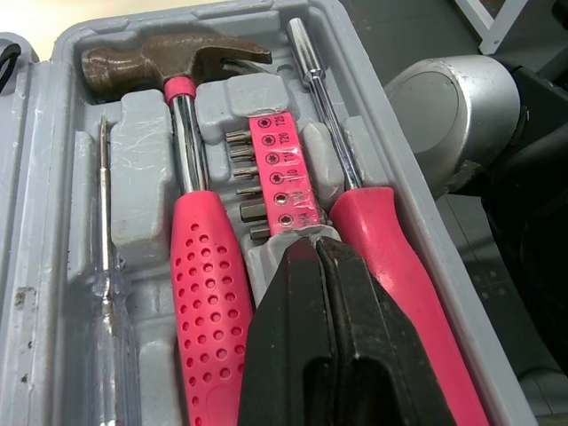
**Question:** is the pink screwdriver seen at (390,266) more distant from the lens than the bit holder seen at (276,173)
(Y/N)
**Answer:** N

**Question:** Depth to the hammer seen at (191,177), please.
**Answer:** Approximately 11.7 centimeters

**Question:** If I'm looking through this camera, how far away is the spot at pixel (208,90)?
**Answer:** Approximately 12.9 centimeters

**Question:** At what distance from the camera does the spot at pixel (555,95) appear?
**Answer:** Approximately 21.2 centimeters

**Question:** Measure the straight-line distance from the spot at pixel (208,90) to the bit holder seen at (276,173).
**Answer:** Approximately 4.4 centimeters

**Question:** What is the direct line distance between the spot at pixel (555,95) and the hammer seen at (191,177)?
**Answer:** Approximately 22.5 centimeters

